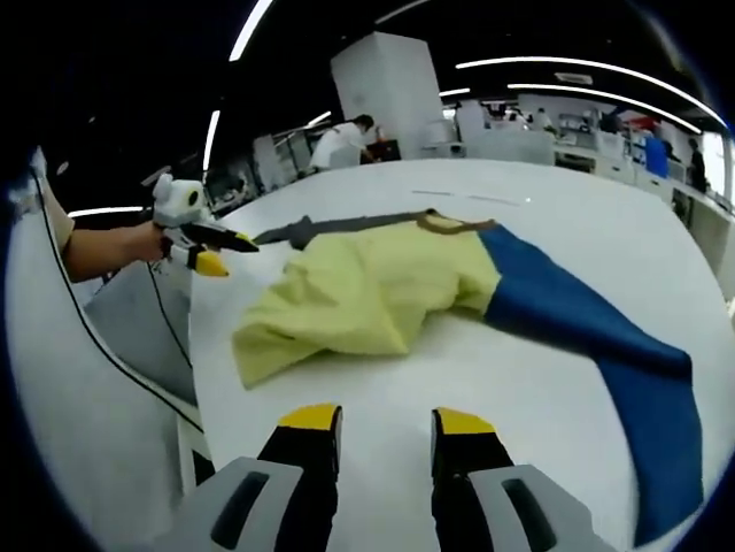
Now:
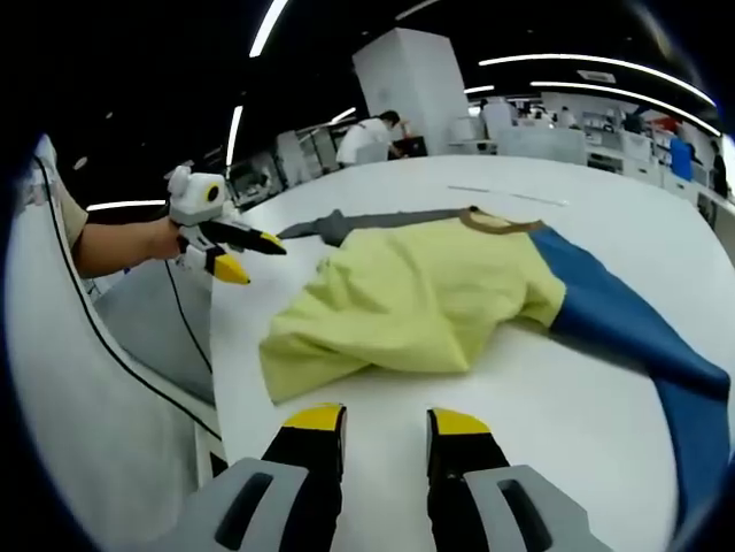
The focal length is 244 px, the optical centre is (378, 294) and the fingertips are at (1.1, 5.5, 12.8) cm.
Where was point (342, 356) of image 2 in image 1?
[301, 343]
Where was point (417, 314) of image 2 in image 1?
[361, 306]
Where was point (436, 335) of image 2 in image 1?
[378, 323]
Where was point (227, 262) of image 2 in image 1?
[208, 258]
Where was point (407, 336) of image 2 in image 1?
[353, 324]
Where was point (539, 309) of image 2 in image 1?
[473, 299]
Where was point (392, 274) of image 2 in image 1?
[343, 272]
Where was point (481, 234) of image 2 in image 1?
[433, 234]
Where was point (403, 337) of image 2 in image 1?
[350, 325]
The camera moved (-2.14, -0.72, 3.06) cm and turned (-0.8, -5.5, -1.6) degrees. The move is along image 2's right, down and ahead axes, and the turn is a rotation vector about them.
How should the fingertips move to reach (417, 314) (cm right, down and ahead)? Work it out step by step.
Same point in image 1: (361, 306)
Lens distortion: small
With the camera's turn undone = (361, 306) rotated by (0.8, 5.5, 1.6) degrees = (384, 302)
Disparity in x = 384 - 417 = -33 px
Pixels from centre = 384 - 378 = 6 px
Depth = (focal length * move right - pixels from centre * move ahead) / disparity = (244 * (-2.14) - 6 * 3.06) / (-33) = (-522.16 - 18.36) / (-33) = -540.52 / (-33) = 16.4 cm
Right of the camera = (x - centre x) * depth / focal length = (417 - 378) * 16.4 / 244 = 2.6 cm
Down from the camera = (y - centre y) * depth / focal length = (314 - 294) * 16.4 / 244 = 1.3 cm
Offset = (right, down, depth) - fingertips = (2.6, 1.3, 16.4) - (1.1, 5.5, 12.8) = (1.5, -4.2, 3.6) cm
Between the fingers? no
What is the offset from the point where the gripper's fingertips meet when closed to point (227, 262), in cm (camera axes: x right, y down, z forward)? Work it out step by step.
Same point in image 1: (208, 258)
Lens distortion: too large to triangulate
Depth: about 23.4 cm
Right of the camera: about -16.9 cm
Down from the camera: about -3.5 cm
Offset = (right, down, depth) - fingertips = (-16.9, -3.5, 23.4) - (1.1, 5.5, 12.8) = (-18.0, -9.0, 10.6) cm
Between the fingers? no
